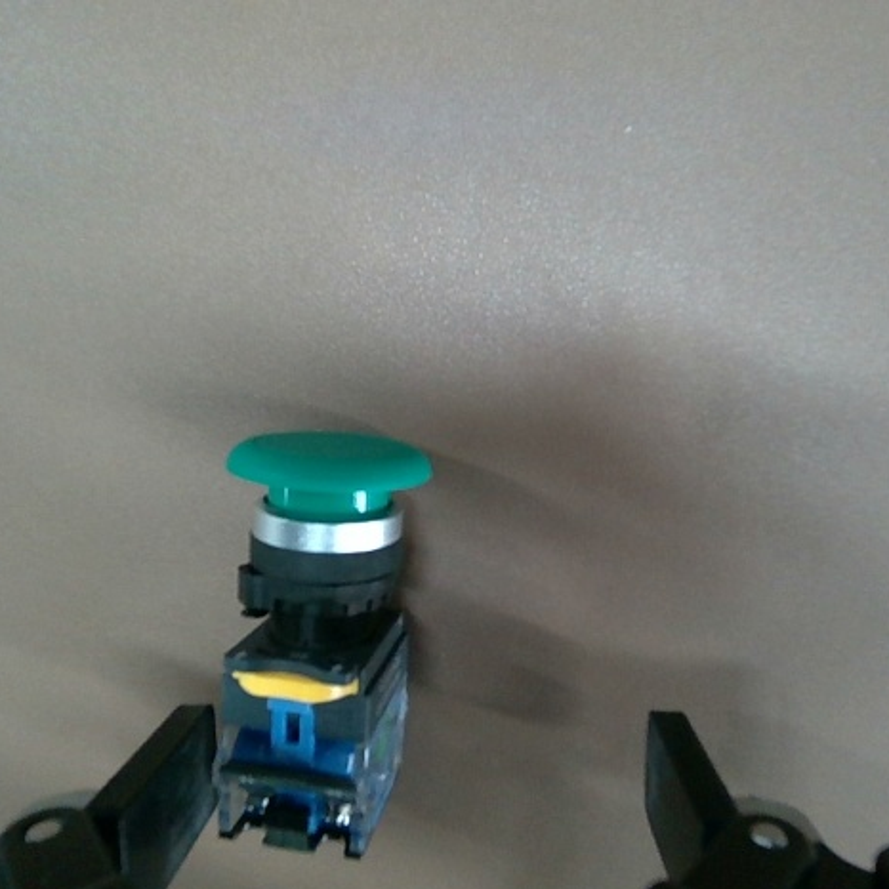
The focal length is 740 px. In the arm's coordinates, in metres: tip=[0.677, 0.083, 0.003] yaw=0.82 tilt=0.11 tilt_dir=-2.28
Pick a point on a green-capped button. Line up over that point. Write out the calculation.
Green-capped button: at (319, 475)
Where the gripper would land: (444, 714)
Offset right in the picture ≈ -0.017 m
Offset up in the picture ≈ 0.061 m
Picture right, in the arm's axes = (cos(yaw), sin(yaw)) = (cos(0.82), sin(0.82)) = (0.682, 0.731)
Picture up, in the arm's axes = (-sin(yaw), cos(yaw)) = (-0.731, 0.682)
Move = offset right · picture right + offset up · picture up = -0.017 · (0.682, 0.731) + 0.061 · (-0.731, 0.682) = (-0.056, 0.029) m
Target = tip + move = (0.677, 0.083) + (-0.056, 0.029) = (0.621, 0.112) m
Distance to move = √((-0.056)² + 0.029²) = 0.063 m
Already lined up (within 0.02 m)? 0.063 ≥ 0.02, so no
